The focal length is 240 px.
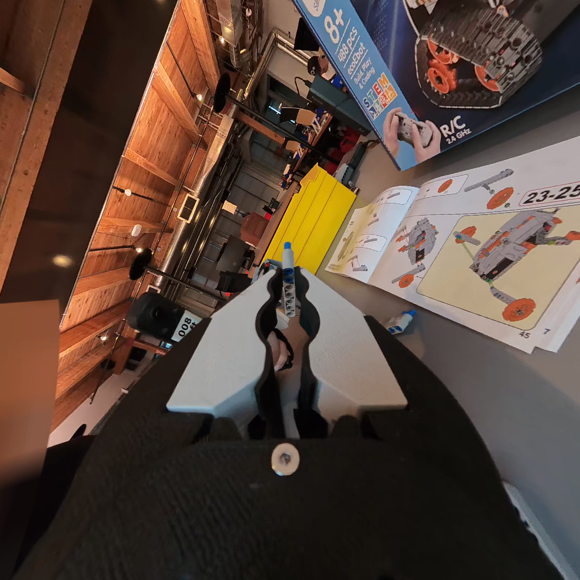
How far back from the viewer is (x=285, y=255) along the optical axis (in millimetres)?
149

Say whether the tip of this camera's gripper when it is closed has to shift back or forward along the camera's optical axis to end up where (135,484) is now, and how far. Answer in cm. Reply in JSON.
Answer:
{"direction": "back", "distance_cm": 10.6}

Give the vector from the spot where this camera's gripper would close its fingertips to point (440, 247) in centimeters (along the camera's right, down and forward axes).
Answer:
(12.8, -2.2, 5.1)

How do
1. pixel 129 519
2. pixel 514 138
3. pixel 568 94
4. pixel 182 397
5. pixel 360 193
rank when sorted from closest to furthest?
pixel 129 519 → pixel 182 397 → pixel 568 94 → pixel 514 138 → pixel 360 193

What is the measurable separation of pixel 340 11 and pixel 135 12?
340.6 centimetres

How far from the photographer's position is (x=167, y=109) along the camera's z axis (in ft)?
15.817

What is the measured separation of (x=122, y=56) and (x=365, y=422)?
354.9 cm

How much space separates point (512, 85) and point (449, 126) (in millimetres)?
53

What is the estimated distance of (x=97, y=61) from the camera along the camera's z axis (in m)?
2.275

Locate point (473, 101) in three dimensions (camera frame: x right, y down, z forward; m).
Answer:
(0.136, -0.139, 0.180)

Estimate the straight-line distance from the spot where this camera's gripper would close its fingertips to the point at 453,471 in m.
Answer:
0.120

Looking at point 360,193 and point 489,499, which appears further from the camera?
point 360,193

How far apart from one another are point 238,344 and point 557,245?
0.171 metres

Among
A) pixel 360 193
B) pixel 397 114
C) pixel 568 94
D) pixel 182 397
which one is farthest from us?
pixel 360 193

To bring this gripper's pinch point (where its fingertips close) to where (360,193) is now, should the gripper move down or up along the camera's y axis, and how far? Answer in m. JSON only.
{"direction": "up", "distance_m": 0.179}

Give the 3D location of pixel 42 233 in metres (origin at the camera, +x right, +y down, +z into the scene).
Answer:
(-2.592, -0.588, 2.551)

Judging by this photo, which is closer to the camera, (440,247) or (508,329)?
(508,329)

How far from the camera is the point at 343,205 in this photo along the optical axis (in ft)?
1.617

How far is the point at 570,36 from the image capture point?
0.410 ft

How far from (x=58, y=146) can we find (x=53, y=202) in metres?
0.551

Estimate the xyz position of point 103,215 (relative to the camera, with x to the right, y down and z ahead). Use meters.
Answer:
(-3.415, -1.365, 4.462)

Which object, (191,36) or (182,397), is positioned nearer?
(182,397)

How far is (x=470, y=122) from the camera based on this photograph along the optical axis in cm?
19.3

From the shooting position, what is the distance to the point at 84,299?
4.899 m

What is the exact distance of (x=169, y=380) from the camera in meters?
0.071

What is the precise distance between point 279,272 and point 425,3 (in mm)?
209

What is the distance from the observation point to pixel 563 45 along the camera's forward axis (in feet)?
0.421
